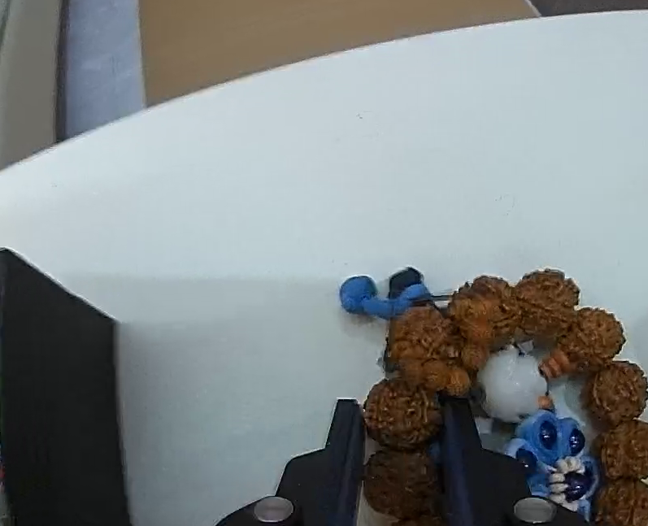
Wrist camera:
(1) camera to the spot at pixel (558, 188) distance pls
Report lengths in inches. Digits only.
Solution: 6.0
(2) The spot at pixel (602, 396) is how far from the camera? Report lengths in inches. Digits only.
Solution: 4.6
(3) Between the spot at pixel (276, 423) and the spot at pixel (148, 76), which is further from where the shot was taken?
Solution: spot at pixel (148, 76)
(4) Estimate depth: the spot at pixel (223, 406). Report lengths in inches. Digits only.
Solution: 5.3
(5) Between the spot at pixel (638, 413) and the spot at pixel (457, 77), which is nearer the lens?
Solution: spot at pixel (638, 413)
